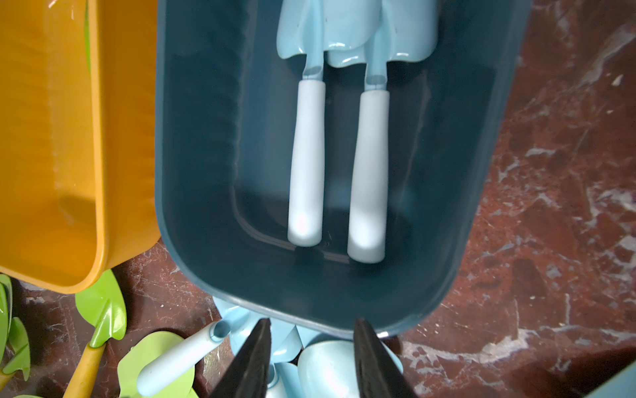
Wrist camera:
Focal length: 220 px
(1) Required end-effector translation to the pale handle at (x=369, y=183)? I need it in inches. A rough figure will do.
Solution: right 1 inch / up 1 inch / forward 3 inches
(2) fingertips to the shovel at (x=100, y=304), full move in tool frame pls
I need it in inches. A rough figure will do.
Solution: left 9 inches / down 5 inches / forward 4 inches
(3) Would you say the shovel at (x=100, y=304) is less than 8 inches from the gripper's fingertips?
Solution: no
